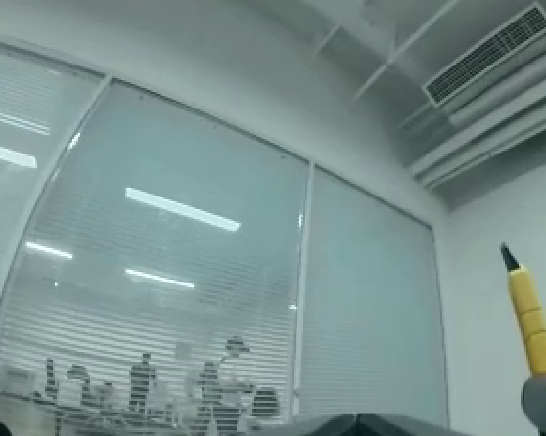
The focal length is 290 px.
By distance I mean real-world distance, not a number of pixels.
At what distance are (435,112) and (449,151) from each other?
49.7 cm

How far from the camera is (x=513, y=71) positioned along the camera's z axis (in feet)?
4.556

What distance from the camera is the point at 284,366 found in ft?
3.531

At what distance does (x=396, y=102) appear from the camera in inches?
96.11

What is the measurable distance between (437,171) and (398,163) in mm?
312

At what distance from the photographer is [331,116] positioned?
193.2cm

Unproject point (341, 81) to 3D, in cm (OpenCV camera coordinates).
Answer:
(48.4, -107.5, 220.6)

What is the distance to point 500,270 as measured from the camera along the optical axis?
1536 millimetres

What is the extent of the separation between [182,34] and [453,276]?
2.330 metres

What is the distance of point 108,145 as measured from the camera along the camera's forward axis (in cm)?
118.0

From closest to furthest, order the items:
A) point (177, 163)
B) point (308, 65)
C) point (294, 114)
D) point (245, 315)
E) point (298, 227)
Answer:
point (245, 315) → point (177, 163) → point (298, 227) → point (294, 114) → point (308, 65)

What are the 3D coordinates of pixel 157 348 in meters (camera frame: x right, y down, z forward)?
(-0.402, 0.419, 0.934)

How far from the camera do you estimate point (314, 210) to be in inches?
58.89

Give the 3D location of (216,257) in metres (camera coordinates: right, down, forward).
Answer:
(-0.223, 0.149, 1.173)

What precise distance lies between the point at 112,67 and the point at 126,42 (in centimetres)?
20.9

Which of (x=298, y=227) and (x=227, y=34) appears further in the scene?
(x=227, y=34)

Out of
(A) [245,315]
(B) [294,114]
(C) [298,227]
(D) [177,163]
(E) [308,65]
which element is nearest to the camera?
(A) [245,315]

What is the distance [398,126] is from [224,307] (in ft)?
6.906

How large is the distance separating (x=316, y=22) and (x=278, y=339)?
2189 millimetres

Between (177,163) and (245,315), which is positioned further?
(177,163)

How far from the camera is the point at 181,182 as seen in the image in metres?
1.249

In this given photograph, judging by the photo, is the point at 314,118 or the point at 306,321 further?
the point at 314,118

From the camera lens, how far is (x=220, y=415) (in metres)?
0.904
